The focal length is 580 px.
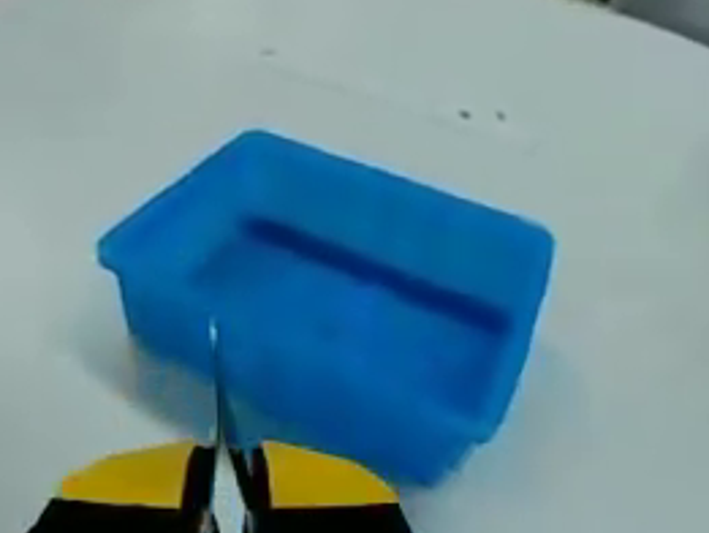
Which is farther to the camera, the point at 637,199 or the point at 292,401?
the point at 637,199

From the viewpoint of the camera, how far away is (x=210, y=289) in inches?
10.87

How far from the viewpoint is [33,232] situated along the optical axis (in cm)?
28.9

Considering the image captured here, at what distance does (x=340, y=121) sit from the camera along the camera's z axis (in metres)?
0.426

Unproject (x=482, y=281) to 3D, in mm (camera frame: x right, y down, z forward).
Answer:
(64, 9, 281)

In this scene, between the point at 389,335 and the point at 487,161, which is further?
the point at 487,161

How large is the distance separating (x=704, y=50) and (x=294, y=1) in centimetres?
65.3

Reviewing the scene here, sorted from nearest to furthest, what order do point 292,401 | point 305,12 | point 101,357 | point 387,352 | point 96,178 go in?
1. point 292,401
2. point 101,357
3. point 387,352
4. point 96,178
5. point 305,12

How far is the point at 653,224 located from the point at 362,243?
22.2cm

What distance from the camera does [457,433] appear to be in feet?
0.595

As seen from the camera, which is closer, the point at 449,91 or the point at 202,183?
the point at 202,183

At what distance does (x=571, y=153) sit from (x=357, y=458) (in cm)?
31.3

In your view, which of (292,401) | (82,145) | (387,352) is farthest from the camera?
(82,145)

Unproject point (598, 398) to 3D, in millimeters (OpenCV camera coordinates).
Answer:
(120, 66, 257)

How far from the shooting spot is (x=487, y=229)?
267 millimetres

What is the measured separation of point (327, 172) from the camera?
0.285 meters

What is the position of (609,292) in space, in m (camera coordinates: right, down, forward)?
(0.150, 0.020, 0.314)

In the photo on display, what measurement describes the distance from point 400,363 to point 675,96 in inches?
20.36

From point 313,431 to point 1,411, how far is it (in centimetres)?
13.0

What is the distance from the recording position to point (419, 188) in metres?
0.272

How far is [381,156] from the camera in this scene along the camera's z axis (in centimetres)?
39.3

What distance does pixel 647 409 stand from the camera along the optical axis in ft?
0.831

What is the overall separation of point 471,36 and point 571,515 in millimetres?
545
